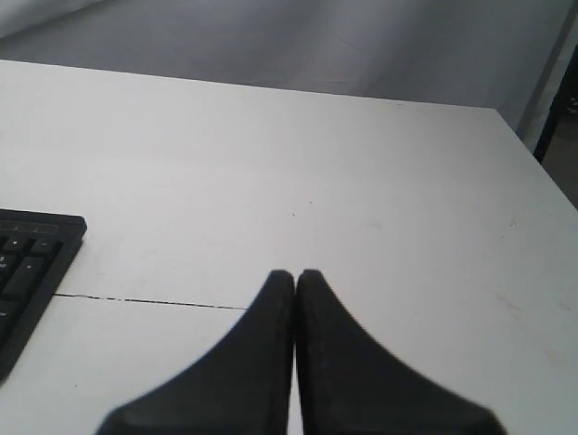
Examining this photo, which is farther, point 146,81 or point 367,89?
point 367,89

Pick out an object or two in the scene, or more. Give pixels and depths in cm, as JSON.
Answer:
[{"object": "keyboard", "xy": [24, 274], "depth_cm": 30.5}]

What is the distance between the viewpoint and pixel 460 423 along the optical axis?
5.3cm

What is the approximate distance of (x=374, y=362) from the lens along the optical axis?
7.4cm

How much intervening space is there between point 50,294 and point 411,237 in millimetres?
290

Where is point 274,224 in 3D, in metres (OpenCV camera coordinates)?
(-0.013, 0.006, 0.408)

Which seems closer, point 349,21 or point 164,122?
point 164,122

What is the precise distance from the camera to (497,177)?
1.682ft

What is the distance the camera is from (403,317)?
33.8 centimetres

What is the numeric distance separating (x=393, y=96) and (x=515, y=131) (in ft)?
0.940

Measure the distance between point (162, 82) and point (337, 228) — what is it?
364mm

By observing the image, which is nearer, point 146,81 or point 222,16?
point 146,81

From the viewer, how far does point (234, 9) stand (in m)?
0.832

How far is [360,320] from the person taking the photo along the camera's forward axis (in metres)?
0.333

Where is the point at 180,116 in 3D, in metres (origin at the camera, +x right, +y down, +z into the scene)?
(-0.132, -0.122, 0.552)

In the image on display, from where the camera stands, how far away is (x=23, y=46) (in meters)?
0.868

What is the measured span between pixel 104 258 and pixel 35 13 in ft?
2.298

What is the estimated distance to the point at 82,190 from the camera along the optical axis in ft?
1.376
